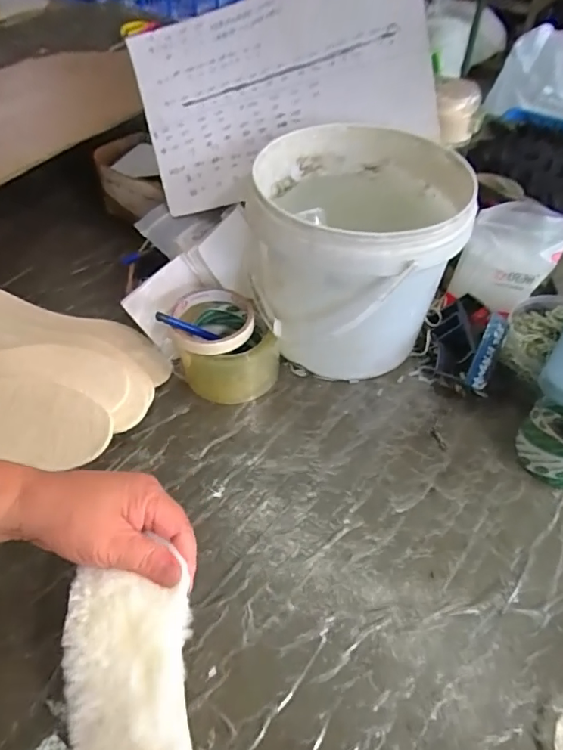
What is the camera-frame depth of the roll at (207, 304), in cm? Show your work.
Edges: (169, 329), (253, 329)
Physical span parallel to the image plane ≈ 8.7 cm
Span in pixels = 253 - 169 = 84 px
Focal length ≈ 510 px
Distance = focal length · physical span / span in pixels = 510 · 8.7 / 84 = 52.8 cm
